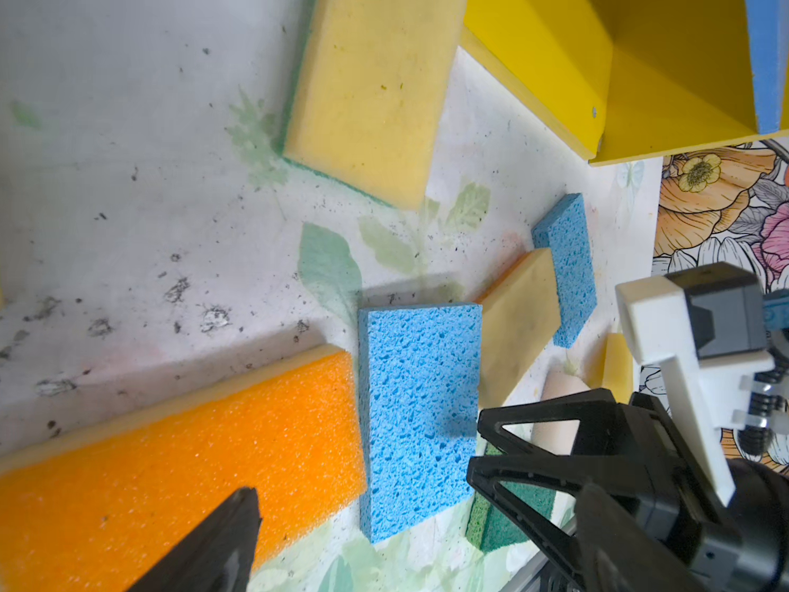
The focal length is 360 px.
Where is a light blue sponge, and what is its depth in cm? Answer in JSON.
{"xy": [419, 345], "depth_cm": 19.5}
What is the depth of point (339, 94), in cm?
14.4
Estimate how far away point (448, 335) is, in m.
0.205
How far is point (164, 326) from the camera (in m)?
0.130
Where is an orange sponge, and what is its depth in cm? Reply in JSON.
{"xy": [77, 511], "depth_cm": 10.2}
